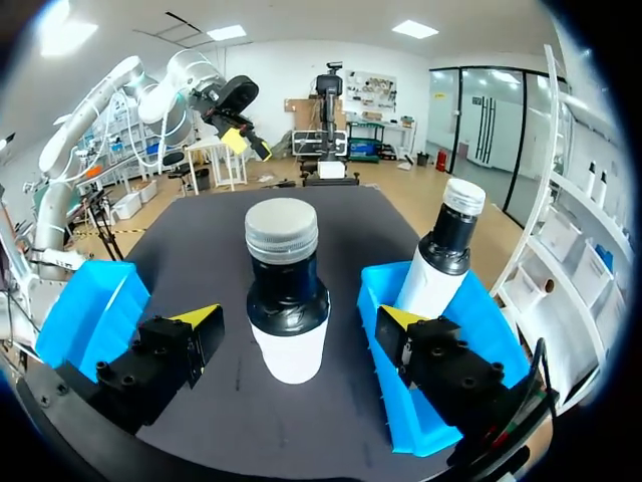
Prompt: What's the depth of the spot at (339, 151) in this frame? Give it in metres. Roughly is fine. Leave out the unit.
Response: 3.4

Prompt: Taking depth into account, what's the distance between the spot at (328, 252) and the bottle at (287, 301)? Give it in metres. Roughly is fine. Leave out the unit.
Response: 0.3

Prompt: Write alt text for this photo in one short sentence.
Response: A robot gripper's view of a black and white bottle on a dark table, with blue bins on either side and a lab behind.

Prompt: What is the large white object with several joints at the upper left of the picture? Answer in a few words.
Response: A white robot arm

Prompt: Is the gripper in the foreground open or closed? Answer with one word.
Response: Open

